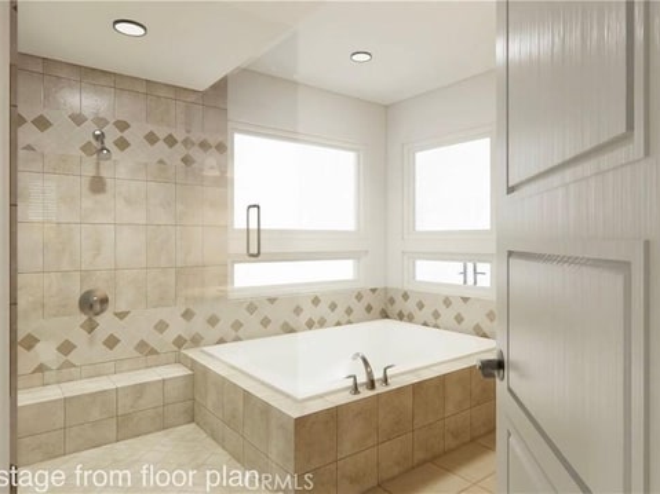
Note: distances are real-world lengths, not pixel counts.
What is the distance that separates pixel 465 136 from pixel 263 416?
8.57ft

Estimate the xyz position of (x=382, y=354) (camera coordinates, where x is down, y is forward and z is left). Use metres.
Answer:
(0.90, 3.64, -0.44)

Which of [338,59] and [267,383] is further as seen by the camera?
[338,59]

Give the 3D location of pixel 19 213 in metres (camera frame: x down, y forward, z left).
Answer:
(-0.19, 2.64, 1.80)

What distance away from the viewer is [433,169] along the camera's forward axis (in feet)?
12.6

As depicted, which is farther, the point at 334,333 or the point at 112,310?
the point at 334,333

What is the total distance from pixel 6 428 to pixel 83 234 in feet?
7.82

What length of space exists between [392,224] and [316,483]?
263 centimetres

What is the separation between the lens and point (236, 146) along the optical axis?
11.0 feet

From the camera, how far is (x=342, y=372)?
3.30 metres

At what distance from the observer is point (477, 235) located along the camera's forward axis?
343 centimetres

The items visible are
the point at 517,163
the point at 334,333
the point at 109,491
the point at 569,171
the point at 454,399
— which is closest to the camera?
the point at 569,171

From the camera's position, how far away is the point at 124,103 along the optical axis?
2950 mm

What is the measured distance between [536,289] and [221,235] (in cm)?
280

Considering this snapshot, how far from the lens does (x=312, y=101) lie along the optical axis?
374cm

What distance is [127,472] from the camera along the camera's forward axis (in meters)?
2.35

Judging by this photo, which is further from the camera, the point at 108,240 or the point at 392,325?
the point at 392,325

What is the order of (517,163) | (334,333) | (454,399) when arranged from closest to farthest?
(517,163)
(454,399)
(334,333)

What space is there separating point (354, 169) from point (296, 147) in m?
0.64

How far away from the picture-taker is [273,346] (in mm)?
3342

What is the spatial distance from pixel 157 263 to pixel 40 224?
703 millimetres

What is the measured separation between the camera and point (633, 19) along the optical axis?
1.42 ft

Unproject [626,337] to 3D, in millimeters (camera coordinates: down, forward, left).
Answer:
(96, 448, -312)
